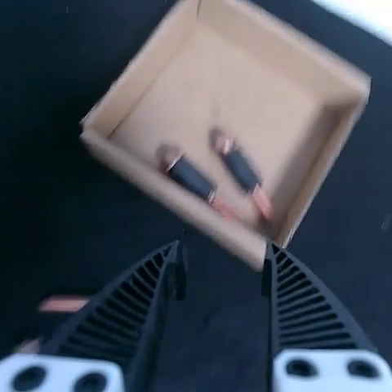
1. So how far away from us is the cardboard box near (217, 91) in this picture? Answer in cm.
31 cm
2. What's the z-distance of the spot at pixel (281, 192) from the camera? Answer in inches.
12 in
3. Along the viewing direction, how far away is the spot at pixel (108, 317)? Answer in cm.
9 cm
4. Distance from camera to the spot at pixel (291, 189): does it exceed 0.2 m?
yes
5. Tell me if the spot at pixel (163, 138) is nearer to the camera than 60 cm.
yes
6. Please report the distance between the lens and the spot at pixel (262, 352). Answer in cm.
26 cm
